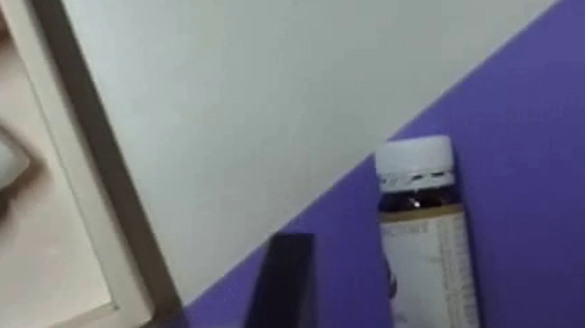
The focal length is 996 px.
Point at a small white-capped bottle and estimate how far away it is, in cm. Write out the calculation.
Location: (432, 294)
Endpoints: (388, 280), (472, 270)
Size in pixels = sqrt((472 - 388)**2 + (280 - 270)**2) = 85 px
Actual size ~ 2.3 cm
Depth = focal length * actual size / size in pixels = 996 * 2.3 / 85 = 27.0 cm
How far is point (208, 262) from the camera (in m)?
0.278
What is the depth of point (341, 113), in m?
0.285
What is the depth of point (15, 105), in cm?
26.6
